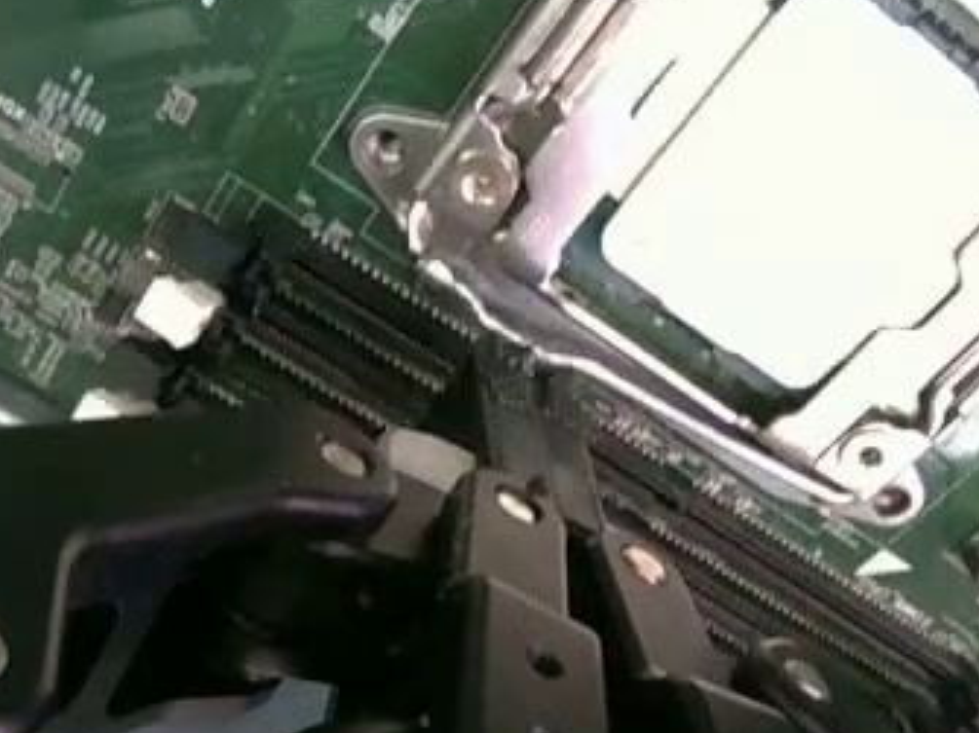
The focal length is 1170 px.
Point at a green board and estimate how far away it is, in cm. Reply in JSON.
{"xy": [203, 56], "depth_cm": 14.9}
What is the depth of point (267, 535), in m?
0.101
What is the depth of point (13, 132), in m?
0.156
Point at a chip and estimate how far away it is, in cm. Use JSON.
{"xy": [828, 156], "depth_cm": 14.3}
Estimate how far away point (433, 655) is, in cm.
9.5
